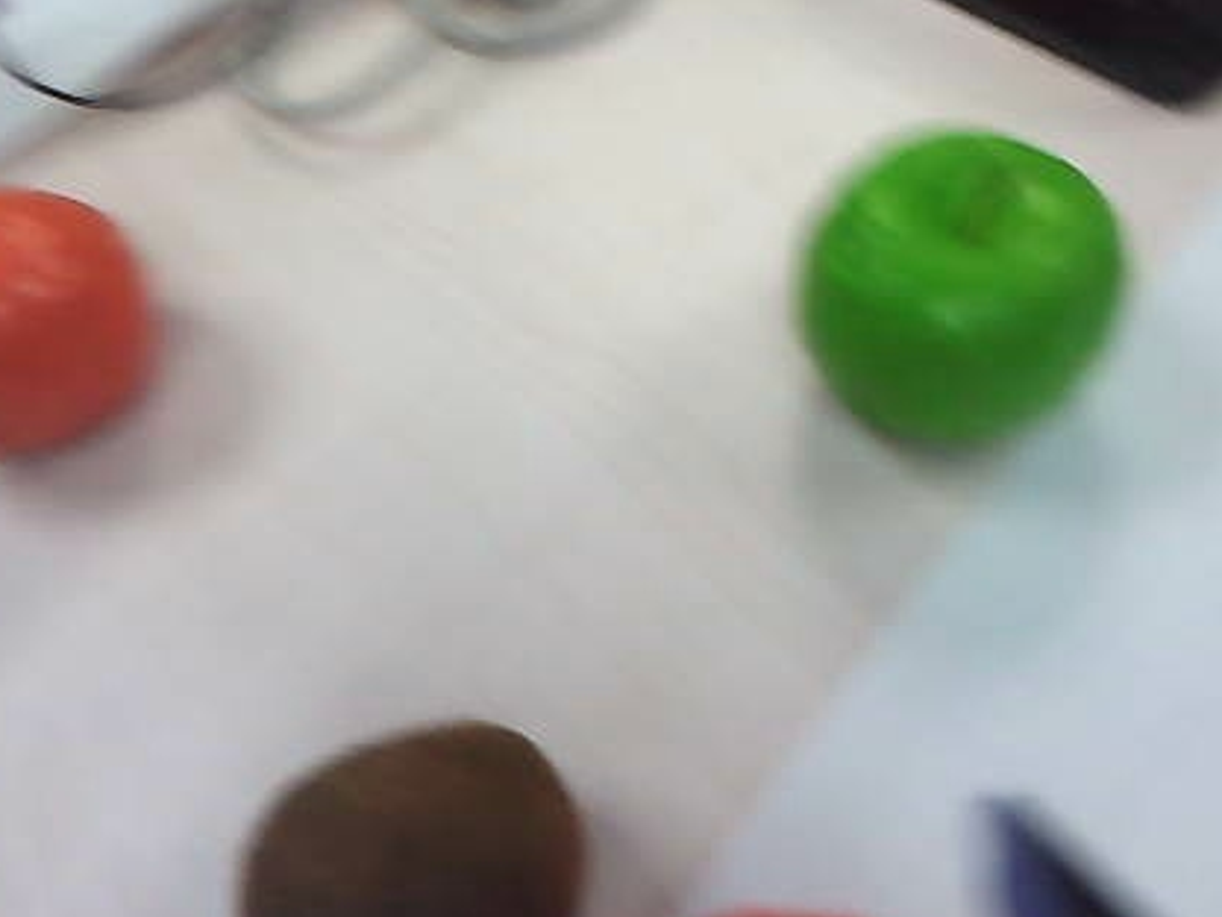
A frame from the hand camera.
Drawing a vertical line through the kiwi, how many of the orange near [13, 339] and the kiwi lie strictly to its left in the picture: none or one?
Options: none | one
one

Sweeping your eyes left to right across the picture, which one do you see second, the kiwi or the orange near [13, 339]?
Options: the orange | the kiwi
the kiwi

Which edge of the photo, right or left, is the apple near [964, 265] farther from?
Options: left | right
left

Turned upside down by a half turn, would the image show the apple in its left half?
Options: yes | no
yes

